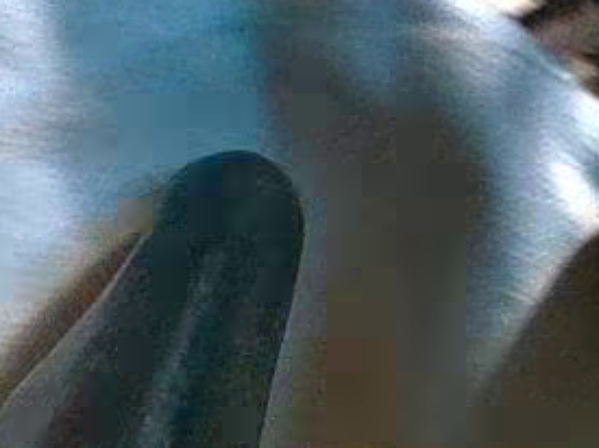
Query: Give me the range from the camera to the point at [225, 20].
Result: About 10.8 centimeters.
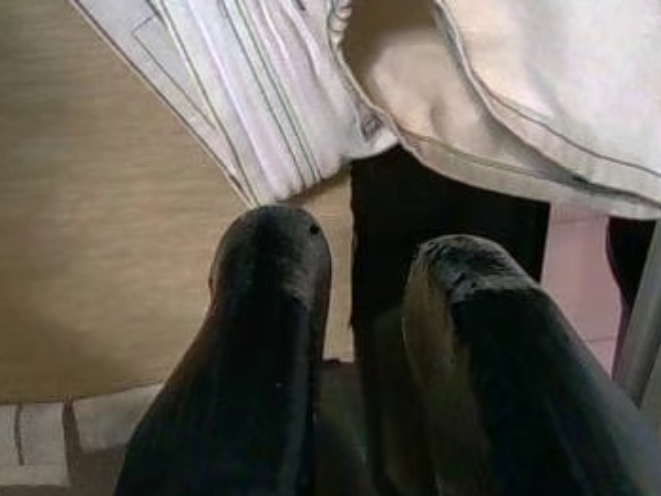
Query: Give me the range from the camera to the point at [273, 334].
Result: About 7.1 centimeters.
